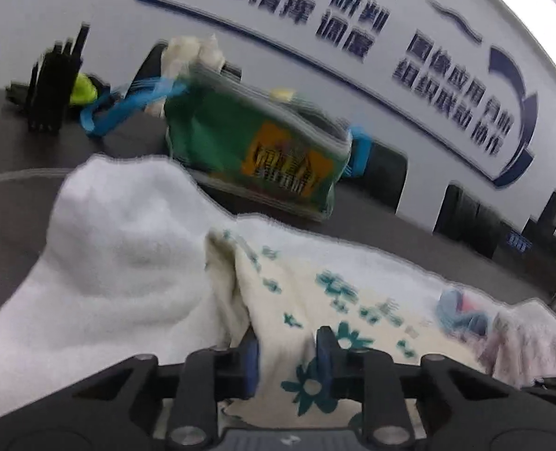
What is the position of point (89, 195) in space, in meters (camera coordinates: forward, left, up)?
(0.179, 0.110, 0.019)

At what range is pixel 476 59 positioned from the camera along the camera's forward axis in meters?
2.379

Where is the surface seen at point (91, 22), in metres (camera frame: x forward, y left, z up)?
(1.815, 1.285, 1.433)

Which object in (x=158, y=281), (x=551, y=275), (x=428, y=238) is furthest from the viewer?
(x=551, y=275)

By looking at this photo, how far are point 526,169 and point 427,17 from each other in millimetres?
1962

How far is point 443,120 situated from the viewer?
261.1cm

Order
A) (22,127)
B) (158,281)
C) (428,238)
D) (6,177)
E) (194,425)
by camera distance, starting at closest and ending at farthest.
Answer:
(194,425), (158,281), (6,177), (22,127), (428,238)

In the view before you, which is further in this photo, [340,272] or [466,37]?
[466,37]

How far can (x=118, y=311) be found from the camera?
0.168 meters

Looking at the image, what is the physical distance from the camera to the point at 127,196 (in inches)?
8.27

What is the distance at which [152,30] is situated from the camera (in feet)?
6.435

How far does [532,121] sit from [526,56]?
68.9cm

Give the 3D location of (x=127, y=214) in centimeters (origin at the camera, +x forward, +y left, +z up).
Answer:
(20.4, 9.6, 0.8)

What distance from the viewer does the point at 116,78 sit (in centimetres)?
205.5

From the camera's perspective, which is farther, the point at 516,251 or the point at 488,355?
the point at 516,251

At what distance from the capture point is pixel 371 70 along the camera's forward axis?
7.701 feet

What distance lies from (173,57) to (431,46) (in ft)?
6.674

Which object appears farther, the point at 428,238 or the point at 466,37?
the point at 466,37

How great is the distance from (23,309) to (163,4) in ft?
7.953

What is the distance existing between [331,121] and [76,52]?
1.272 ft

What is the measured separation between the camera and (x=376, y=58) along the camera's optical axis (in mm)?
2307

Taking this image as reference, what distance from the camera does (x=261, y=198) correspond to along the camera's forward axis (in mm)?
516

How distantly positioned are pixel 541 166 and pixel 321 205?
3.790 metres
